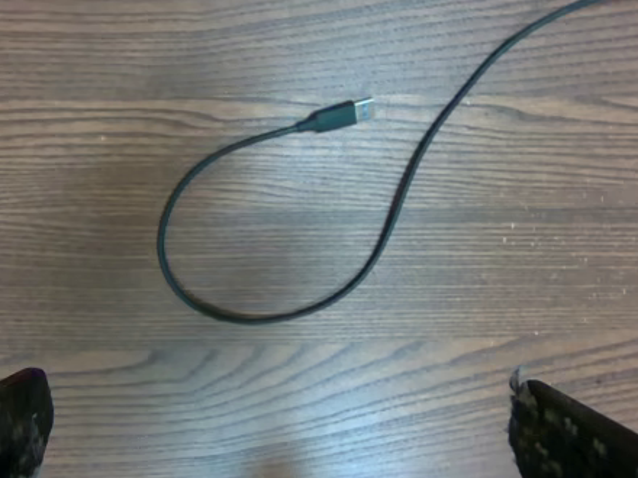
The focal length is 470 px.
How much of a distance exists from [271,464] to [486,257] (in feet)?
0.682

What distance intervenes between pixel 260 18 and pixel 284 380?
0.235 metres

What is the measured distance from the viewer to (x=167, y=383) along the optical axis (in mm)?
313

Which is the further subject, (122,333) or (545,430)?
(122,333)

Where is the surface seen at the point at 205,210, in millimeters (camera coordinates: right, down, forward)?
(-73, -18, 297)

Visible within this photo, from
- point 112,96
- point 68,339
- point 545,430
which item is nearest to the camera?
point 545,430

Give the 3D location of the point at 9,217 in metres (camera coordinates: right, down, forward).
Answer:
(-0.194, -0.013, 0.282)

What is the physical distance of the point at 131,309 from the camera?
301 mm

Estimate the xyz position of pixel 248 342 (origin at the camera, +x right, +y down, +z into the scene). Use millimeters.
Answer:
(-48, 70, 316)

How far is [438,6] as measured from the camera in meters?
0.296

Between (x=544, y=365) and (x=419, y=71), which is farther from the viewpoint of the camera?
(x=544, y=365)

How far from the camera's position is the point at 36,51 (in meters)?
0.269

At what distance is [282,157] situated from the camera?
0.298m

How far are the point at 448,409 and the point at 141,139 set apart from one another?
0.279 meters

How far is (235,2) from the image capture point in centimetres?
27.9

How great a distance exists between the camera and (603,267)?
34.0cm

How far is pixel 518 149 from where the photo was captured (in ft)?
1.043

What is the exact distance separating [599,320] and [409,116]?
201 mm

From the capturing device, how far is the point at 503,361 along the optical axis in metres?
0.342

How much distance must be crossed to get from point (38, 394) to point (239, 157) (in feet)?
0.730

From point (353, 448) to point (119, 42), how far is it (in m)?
0.311

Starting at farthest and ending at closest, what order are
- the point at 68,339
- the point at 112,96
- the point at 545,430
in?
1. the point at 68,339
2. the point at 112,96
3. the point at 545,430

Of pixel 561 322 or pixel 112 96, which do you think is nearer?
pixel 112 96
